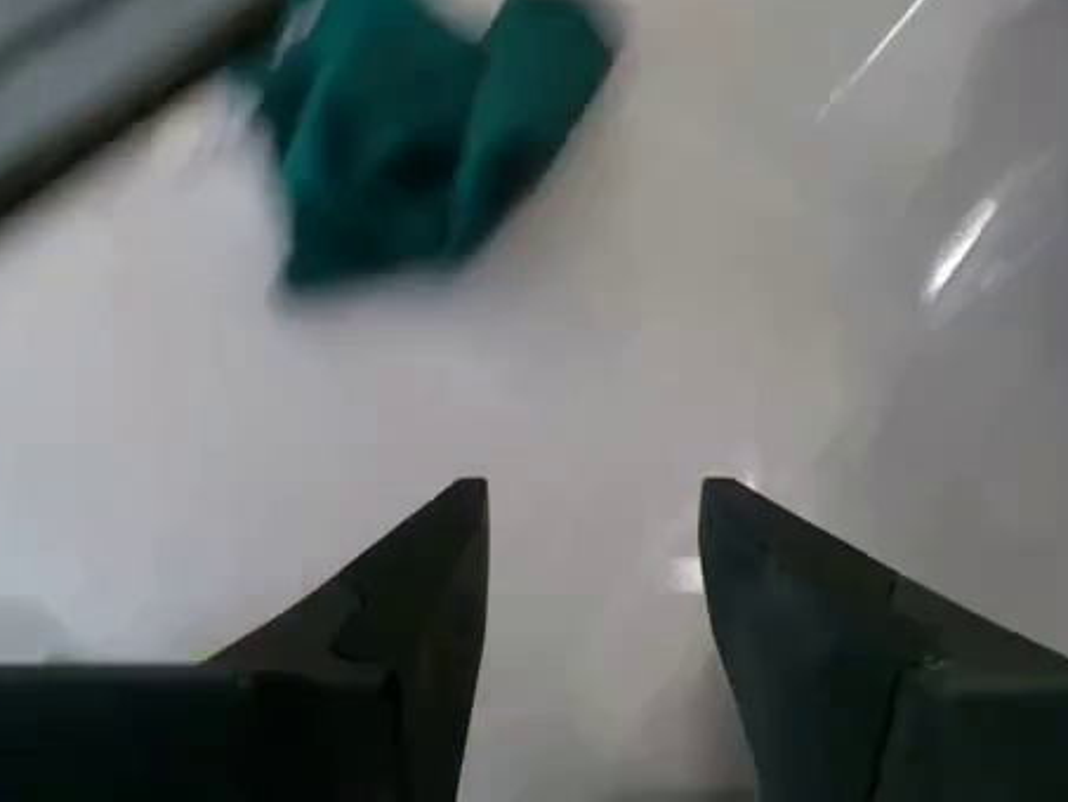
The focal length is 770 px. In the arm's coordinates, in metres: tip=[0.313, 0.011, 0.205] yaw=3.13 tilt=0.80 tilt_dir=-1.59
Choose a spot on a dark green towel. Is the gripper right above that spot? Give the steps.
Dark green towel: pixel (420, 116)
Spot straight below the gripper: (553, 672)
Gap right in the picture ≈ -0.063 m
Gap up in the picture ≈ 0.240 m
Picture right, in the arm's axes = (cos(yaw), sin(yaw)) = (cos(3.13), sin(3.13)) = (-1.000, 0.012)
Picture up, in the arm's axes = (-sin(yaw), cos(yaw)) = (-0.012, -1.000)
Move = gap right × picture right + gap up × picture up = -0.063 × (-1.000, 0.012) + 0.240 × (-0.012, -1.000) = (0.060, -0.241) m
Target = tip + move = (0.313, 0.011) + (0.060, -0.241) = (0.373, -0.230) m
Length of the move = √(0.060² + (-0.241)²) = 0.248 m
Lined up (within 0.02 m)? 0.248 ≥ 0.02, so no
